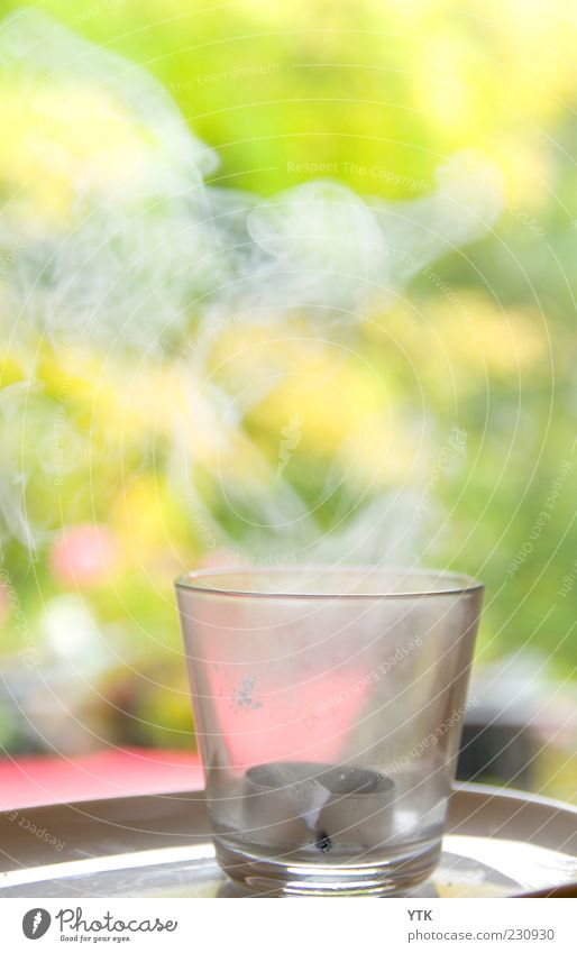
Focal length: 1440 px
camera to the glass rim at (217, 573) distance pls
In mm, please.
about 394 millimetres
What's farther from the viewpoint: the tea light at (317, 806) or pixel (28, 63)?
pixel (28, 63)
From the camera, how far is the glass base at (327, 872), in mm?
about 367 millimetres
